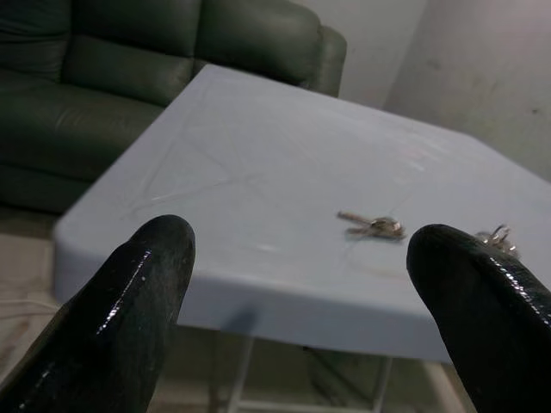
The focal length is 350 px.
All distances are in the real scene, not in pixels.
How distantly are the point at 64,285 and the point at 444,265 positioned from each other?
17.3cm

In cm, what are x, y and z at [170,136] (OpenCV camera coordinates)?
(-10.5, -6.5, 34.9)

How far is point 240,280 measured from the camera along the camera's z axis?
0.192 meters

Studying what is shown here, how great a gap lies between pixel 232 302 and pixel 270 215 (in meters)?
0.088

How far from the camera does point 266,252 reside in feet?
0.725

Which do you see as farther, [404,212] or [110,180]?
[404,212]

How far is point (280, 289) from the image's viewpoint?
195mm

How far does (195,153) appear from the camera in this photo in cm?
32.9

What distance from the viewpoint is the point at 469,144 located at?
833mm

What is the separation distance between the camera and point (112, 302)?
0.201ft

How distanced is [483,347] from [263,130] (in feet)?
1.374

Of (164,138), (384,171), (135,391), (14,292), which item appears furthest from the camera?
(14,292)

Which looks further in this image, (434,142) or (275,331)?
(434,142)

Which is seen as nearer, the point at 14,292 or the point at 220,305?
the point at 220,305

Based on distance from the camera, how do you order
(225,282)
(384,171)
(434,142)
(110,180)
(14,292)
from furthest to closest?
(14,292) → (434,142) → (384,171) → (110,180) → (225,282)

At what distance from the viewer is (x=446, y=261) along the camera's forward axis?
0.278ft

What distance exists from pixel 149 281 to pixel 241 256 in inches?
5.56

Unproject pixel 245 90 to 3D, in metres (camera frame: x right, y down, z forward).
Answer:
(-0.057, -0.211, 0.666)

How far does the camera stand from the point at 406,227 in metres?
0.313

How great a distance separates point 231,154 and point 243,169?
0.108ft

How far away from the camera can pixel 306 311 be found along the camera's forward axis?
0.196 m

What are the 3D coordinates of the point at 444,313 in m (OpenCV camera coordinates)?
(0.041, 0.027, 0.086)

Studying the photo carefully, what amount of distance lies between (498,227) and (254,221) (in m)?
0.296
